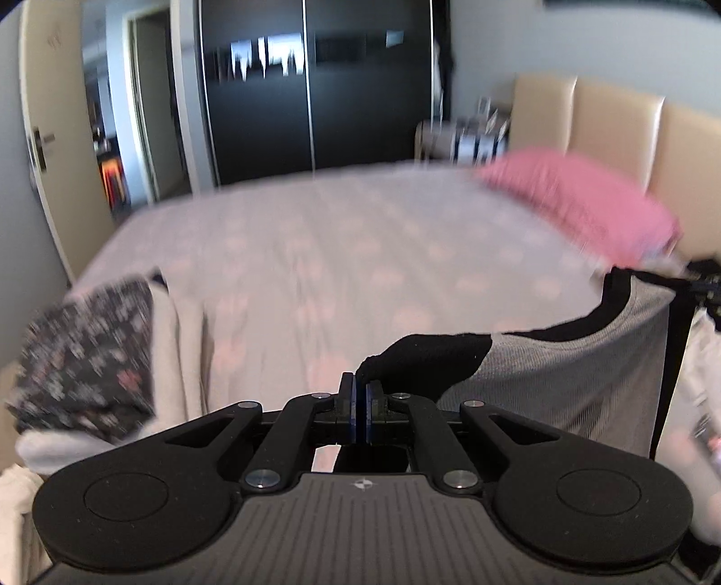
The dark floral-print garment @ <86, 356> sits 0.288 m from the camera.
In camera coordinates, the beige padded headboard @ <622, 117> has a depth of 0.863 m.
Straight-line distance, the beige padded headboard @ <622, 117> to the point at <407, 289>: 1.167 m.
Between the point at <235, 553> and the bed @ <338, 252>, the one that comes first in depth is the point at <235, 553>.
